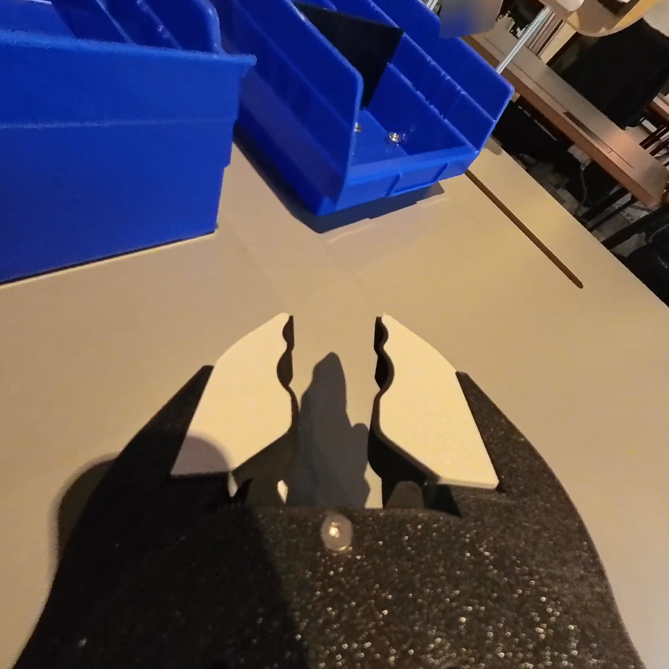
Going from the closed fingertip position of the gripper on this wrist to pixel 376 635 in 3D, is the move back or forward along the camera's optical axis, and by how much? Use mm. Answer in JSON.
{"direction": "back", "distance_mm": 105}

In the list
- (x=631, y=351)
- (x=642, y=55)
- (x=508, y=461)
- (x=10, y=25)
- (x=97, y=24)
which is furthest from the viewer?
(x=642, y=55)

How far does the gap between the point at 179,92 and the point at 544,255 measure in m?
0.416

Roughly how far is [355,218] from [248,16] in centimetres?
15.0

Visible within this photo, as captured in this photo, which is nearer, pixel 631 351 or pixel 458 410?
pixel 458 410

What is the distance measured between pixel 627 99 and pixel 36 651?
3269 mm

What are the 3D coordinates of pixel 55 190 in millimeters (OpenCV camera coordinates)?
(-115, -59, 116)

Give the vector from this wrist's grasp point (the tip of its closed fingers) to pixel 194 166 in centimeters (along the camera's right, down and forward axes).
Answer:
(-7.2, -7.6, 0.2)

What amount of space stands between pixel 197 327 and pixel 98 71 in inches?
4.26

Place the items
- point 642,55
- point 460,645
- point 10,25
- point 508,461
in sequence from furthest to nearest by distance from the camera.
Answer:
point 642,55 > point 10,25 > point 508,461 > point 460,645

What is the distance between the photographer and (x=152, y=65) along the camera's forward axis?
0.100 m

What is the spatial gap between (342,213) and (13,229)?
20.8 cm

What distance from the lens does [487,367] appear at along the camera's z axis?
0.768 feet

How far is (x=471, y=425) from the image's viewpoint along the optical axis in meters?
0.072

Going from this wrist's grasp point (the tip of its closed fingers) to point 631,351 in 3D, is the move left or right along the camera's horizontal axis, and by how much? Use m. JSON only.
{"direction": "right", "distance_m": 0.352}

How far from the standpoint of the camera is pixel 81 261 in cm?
15.2

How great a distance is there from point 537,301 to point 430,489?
1.063 feet

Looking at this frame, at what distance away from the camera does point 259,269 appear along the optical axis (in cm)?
19.6

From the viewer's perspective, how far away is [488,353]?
24.3 cm

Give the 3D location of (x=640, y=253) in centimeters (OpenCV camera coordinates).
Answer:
(173.3, -46.1, 159.1)

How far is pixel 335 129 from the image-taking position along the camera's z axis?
0.579 feet

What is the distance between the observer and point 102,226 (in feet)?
0.467

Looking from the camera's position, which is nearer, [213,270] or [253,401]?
[253,401]

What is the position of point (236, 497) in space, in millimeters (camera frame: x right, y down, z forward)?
(-23, 38, 65)

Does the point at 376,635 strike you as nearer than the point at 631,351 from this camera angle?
Yes

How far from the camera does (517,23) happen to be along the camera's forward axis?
13.933 feet

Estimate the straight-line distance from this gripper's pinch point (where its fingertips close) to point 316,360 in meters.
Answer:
0.048
